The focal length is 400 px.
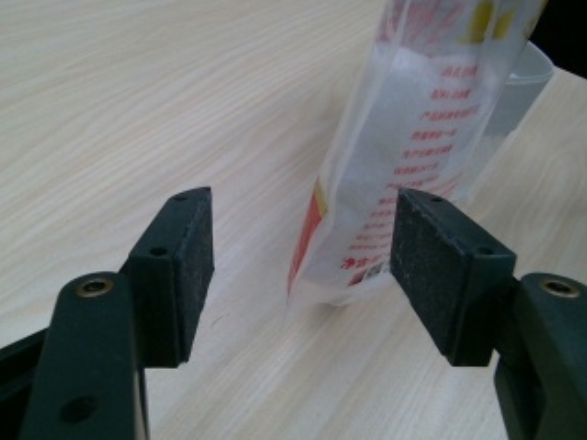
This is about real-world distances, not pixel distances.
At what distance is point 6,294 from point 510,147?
1.261 ft

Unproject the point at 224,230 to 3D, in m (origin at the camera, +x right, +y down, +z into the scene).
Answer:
(-0.043, 0.006, 0.245)

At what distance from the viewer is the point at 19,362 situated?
65mm

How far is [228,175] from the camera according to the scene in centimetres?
27.6

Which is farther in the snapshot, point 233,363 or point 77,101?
point 77,101

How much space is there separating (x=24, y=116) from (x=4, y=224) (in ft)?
0.331

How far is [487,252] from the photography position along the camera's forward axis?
0.079m

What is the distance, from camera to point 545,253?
278 millimetres

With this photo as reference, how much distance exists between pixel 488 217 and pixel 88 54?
355mm

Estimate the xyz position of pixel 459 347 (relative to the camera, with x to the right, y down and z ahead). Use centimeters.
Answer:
(3.4, 2.6, 8.3)

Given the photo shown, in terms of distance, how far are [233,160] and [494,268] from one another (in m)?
0.230

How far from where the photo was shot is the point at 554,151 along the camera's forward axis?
360 millimetres

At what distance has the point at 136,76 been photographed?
1.089 feet

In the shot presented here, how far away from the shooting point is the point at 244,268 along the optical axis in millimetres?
231

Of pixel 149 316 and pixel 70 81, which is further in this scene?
pixel 70 81

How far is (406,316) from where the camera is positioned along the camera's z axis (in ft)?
0.749

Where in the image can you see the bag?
(422,118)

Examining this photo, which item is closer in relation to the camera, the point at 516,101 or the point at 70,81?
the point at 516,101
